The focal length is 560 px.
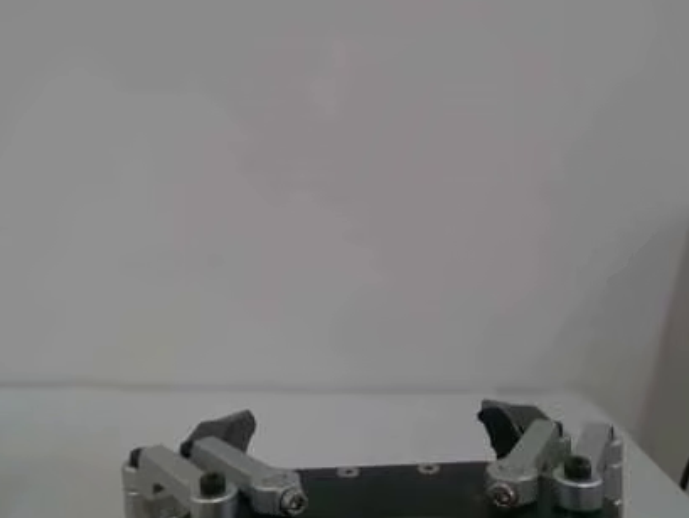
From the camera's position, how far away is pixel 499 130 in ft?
1.81

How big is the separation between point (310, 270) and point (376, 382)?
0.14m

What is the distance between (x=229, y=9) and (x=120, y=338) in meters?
0.36

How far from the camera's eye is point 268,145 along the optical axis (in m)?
0.56

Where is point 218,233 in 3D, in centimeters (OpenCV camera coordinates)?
(-13.2, -2.6, 58.1)

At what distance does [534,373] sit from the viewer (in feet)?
1.97

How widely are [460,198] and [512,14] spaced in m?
0.18

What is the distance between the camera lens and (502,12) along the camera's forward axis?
53.1cm

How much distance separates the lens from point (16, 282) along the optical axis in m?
0.59

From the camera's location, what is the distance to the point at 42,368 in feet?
2.00

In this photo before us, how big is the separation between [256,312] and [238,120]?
0.20 metres

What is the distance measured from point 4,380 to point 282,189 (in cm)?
38.3

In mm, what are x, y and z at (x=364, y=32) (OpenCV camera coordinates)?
(19, -214, 539)

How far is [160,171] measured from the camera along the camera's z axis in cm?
57.1

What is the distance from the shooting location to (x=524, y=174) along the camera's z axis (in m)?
0.56

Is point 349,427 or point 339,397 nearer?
point 349,427

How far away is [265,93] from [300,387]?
31.2 centimetres

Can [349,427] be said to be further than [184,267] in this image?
No

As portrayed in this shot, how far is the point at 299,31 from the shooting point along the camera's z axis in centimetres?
54.2

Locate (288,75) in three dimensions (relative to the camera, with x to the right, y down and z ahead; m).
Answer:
(-0.055, -0.178, 0.550)

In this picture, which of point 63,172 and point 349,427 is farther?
point 63,172
